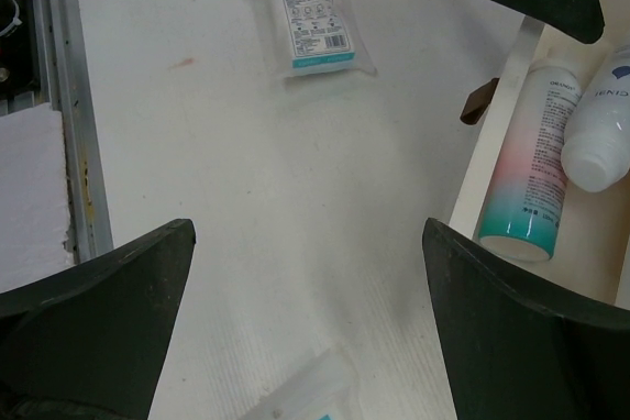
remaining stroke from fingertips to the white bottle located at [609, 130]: 93 millimeters
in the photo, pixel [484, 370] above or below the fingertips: below
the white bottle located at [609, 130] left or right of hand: right
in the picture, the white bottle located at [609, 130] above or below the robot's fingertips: above
